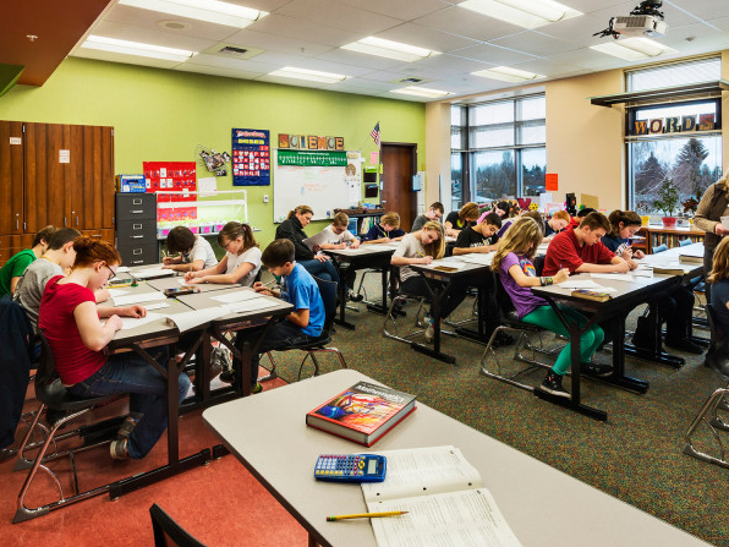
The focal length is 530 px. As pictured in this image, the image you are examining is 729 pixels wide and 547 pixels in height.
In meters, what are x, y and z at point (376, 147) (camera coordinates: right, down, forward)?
(0.21, -2.34, 9.71)

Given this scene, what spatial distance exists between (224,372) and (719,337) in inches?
117

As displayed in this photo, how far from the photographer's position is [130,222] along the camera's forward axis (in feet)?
21.1

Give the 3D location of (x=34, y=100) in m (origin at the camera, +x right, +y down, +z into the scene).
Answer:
(-4.01, -2.10, 6.36)

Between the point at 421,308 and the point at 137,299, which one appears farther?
the point at 421,308

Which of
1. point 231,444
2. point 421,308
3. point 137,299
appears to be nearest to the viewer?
point 231,444

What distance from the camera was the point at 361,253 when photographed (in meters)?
5.26

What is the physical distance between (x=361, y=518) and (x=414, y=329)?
4180mm

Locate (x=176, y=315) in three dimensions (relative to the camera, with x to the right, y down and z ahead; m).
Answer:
(-0.96, 0.21, 2.72)

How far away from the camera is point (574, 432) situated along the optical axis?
3.10 meters

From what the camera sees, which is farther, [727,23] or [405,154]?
[405,154]

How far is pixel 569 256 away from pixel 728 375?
1.47 metres

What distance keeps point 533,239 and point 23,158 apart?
538 centimetres

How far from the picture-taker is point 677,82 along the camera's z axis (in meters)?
7.16

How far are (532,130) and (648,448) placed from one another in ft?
24.1

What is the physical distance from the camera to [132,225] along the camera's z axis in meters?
6.46

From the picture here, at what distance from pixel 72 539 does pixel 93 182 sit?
490cm

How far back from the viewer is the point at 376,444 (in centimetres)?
138

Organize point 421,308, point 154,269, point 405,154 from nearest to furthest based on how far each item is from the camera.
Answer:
point 154,269 < point 421,308 < point 405,154

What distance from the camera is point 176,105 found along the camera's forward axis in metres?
7.34

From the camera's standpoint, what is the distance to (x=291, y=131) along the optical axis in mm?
8548

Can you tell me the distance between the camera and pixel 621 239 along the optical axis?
16.7 ft

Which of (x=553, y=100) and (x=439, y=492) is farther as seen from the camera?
(x=553, y=100)
